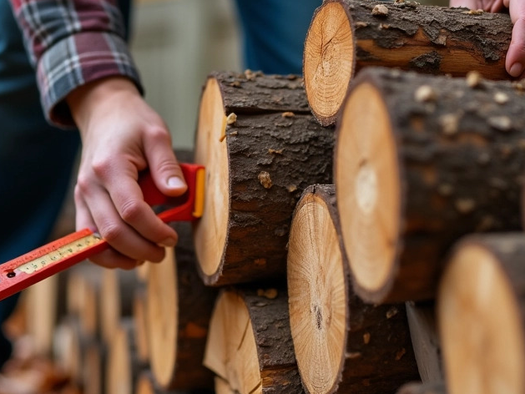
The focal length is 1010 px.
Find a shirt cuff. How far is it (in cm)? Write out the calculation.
Pixel: (80, 69)
Opposite edges: (42, 94), (124, 40)
Apparent size = sqrt((124 - 42)**2 + (94 - 40)**2) = 98 px
Physical size ~ 10.2 cm
Depth = focal length * physical size / apparent size = 1010 * 10.2 / 98 = 105.1 cm
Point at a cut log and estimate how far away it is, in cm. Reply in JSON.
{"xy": [338, 315], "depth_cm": 84.6}
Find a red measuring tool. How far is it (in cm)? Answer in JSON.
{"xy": [79, 244], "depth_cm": 97.6}
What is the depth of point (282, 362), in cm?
93.5
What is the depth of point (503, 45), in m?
0.908
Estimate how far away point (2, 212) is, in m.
1.305
